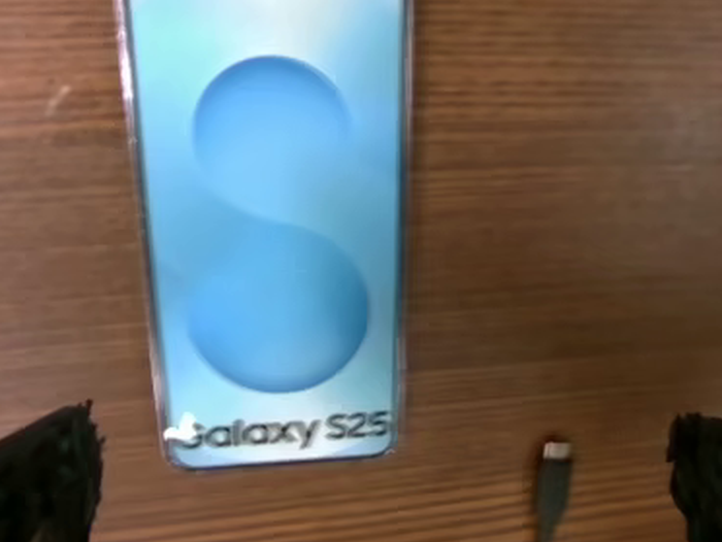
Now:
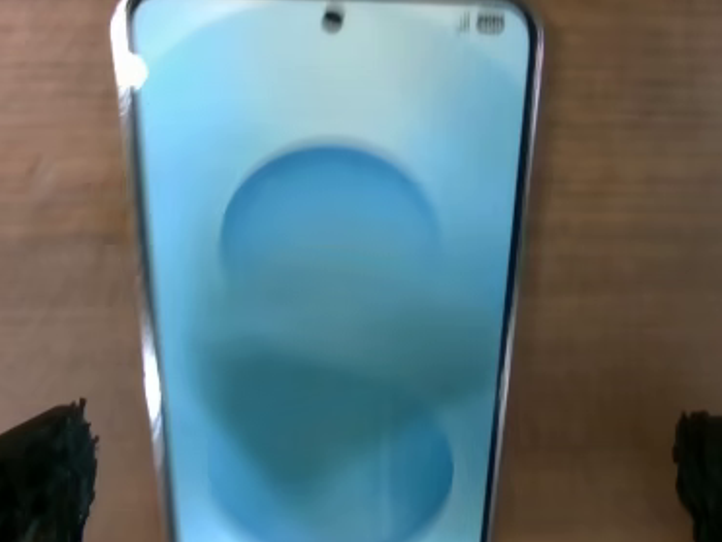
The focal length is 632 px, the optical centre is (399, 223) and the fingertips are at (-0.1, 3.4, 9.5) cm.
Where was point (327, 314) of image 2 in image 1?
[272, 183]
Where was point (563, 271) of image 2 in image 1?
[442, 153]
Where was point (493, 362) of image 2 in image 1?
[394, 216]
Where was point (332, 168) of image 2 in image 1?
[271, 75]
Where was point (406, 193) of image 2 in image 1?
[324, 92]
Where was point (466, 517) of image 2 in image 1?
[383, 343]
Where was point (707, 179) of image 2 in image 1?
[539, 82]
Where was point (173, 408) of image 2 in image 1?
[162, 261]
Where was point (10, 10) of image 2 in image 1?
out of view
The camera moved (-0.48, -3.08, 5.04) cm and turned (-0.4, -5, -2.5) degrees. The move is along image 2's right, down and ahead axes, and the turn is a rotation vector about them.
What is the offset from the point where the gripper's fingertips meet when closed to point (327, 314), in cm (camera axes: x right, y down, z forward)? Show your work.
Same point in image 1: (272, 183)
Lens distortion: small
Without the rotation = (272, 183) rotated by (0.4, 5, 2.5) degrees = (330, 175)
Shift in y = 175 - 314 = -139 px
Pixels from centre = 175 - 223 = -48 px
Depth = (focal length × move down - pixels from centre × move ahead) / shift = (632 × (-3.08) - (-48) × 5.04) / (-139) = (-1946.56 - (-241.92)) / (-139) = -1704.64 / (-139) = 12.3 cm
Right of the camera = (x - centre x) × depth / focal length = (327 - 399) × 12.3 / 632 = -1.4 cm
Down from the camera = (y - centre y) × depth / focal length = (314 - 223) × 12.3 / 632 = 1.8 cm
Offset = (right, down, depth) - fingertips = (-1.4, 1.8, 12.3) - (-0.1, 3.4, 9.5) = (-1.3, -1.6, 2.8) cm
Between the fingers? no
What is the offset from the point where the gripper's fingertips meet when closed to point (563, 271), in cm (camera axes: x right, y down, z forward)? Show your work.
Same point in image 1: (442, 153)
Lens distortion: small
Without the rotation = (442, 153) rotated by (0.4, 5, 2.5) degrees = (501, 151)
Shift in y = 151 - 271 = -120 px
Pixels from centre = 151 - 223 = -72 px
Depth = (focal length × move down - pixels from centre × move ahead) / shift = (632 × (-3.08) - (-72) × 5.04) / (-120) = (-1946.56 - (-362.88)) / (-120) = -1583.68 / (-120) = 13.2 cm
Right of the camera = (x - centre x) × depth / focal length = (563 - 399) × 13.2 / 632 = 3.4 cm
Down from the camera = (y - centre y) × depth / focal length = (271 - 223) × 13.2 / 632 = 1.0 cm
Offset = (right, down, depth) - fingertips = (3.4, 1.0, 13.2) - (-0.1, 3.4, 9.5) = (3.5, -2.4, 3.7) cm
Between the fingers? no
